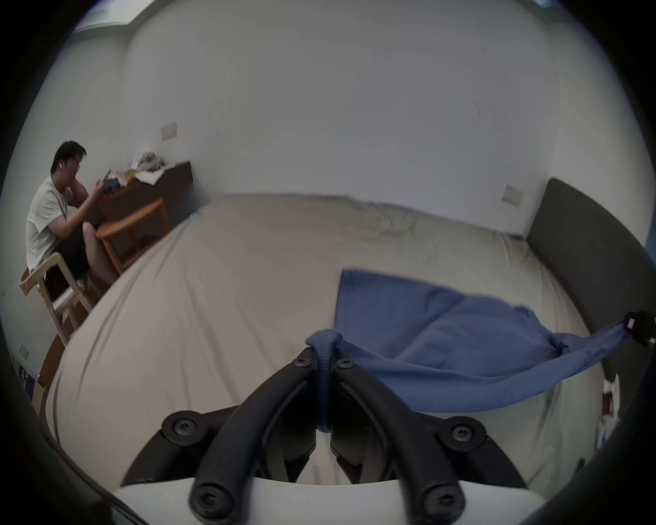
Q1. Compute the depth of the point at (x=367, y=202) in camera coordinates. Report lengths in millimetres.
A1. approximately 963 millimetres

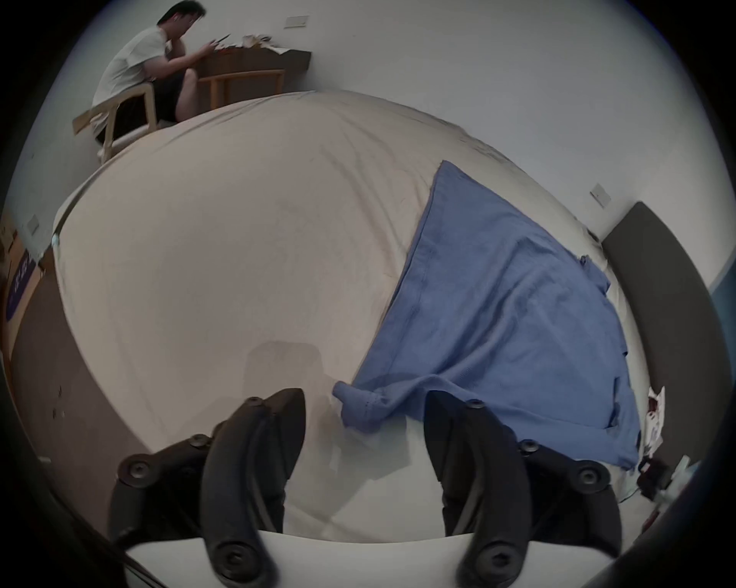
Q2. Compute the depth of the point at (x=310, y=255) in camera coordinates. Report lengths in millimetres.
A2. approximately 187 millimetres

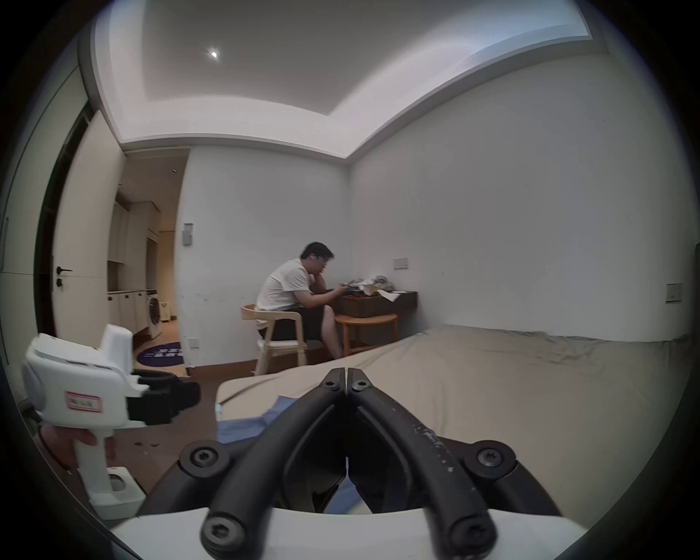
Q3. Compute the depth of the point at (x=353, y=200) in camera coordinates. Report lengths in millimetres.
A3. approximately 2414 millimetres

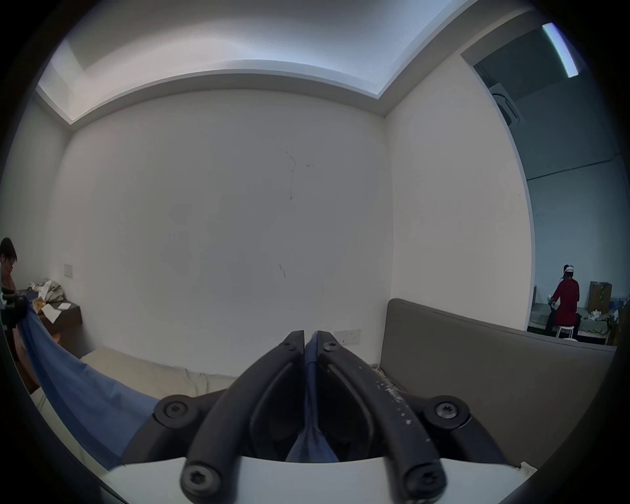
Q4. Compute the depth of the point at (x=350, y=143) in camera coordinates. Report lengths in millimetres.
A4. approximately 1086 millimetres

